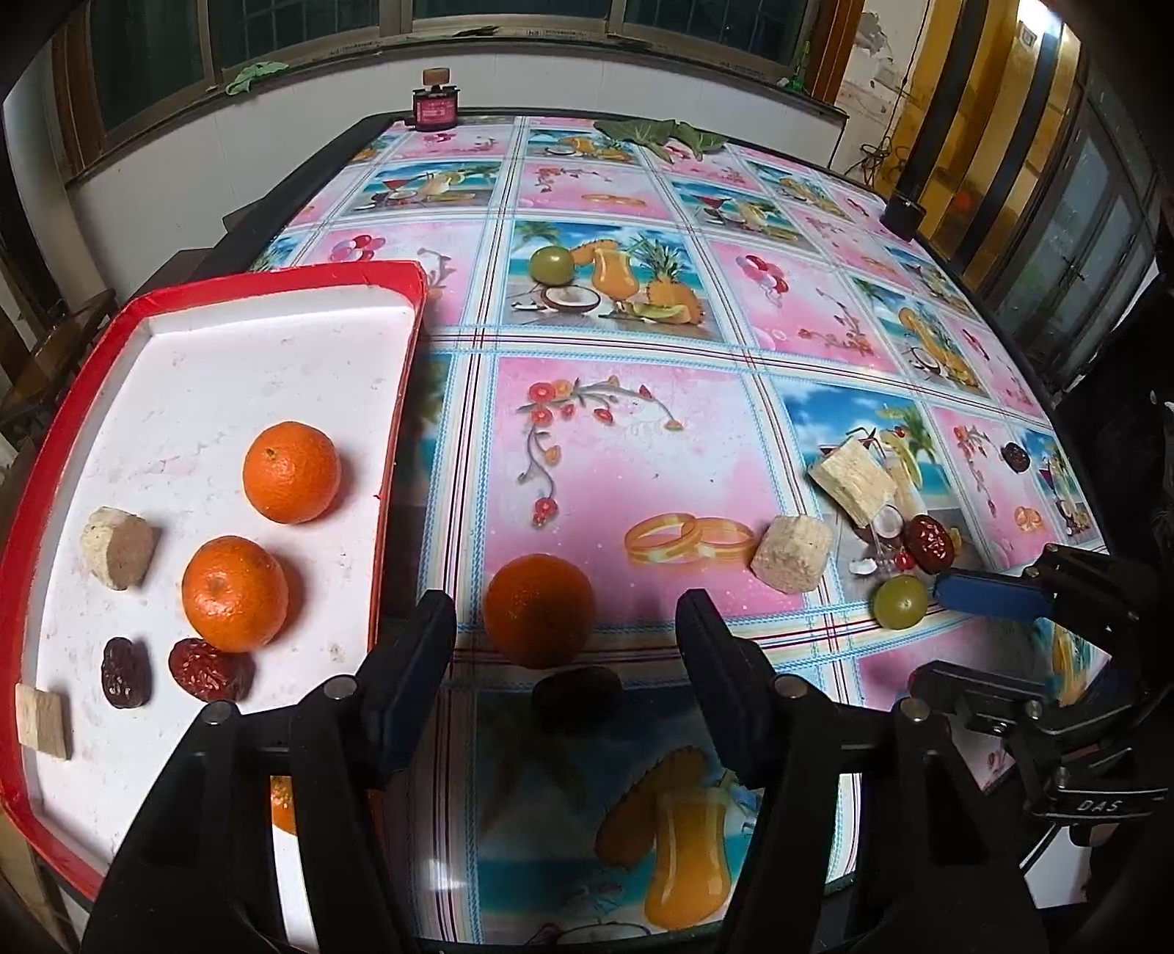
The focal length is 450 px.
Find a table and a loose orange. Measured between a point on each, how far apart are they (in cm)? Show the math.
Table: at (610, 456), depth ≈ 18.7 cm
Loose orange: at (540, 621), depth ≈ 12.2 cm
Gap in the image plane ≈ 5.6 cm
Depth gap = 18.7 - 12.2 = 6.5 cm
Distance = √(gap in the image plane² + depth gap²) = √(5.6² + 6.5²) = 8.6 cm
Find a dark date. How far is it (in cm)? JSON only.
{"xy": [578, 698], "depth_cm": 12.6}
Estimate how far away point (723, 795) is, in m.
0.117
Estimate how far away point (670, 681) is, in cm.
13.9
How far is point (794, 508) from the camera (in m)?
0.182
